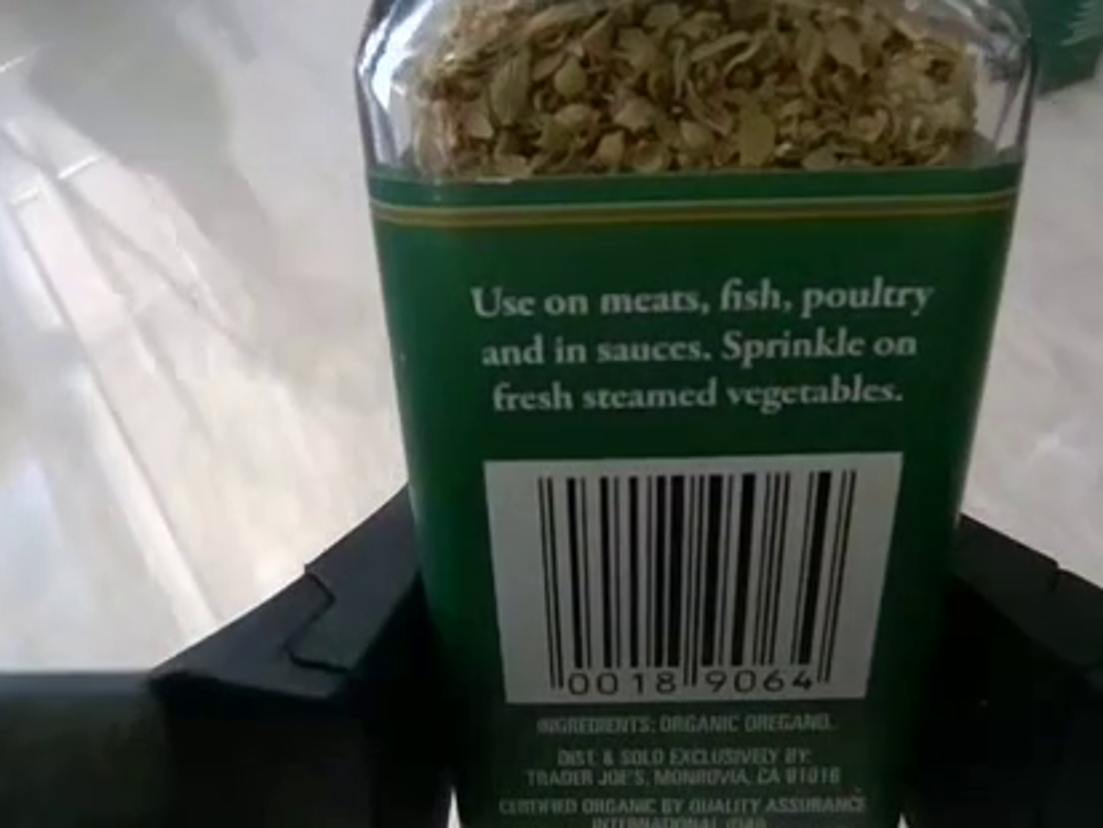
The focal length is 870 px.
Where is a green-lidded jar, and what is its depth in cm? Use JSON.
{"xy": [695, 57], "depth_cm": 5.2}
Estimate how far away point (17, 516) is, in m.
0.257
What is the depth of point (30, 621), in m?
0.238
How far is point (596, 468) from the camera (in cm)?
6.1
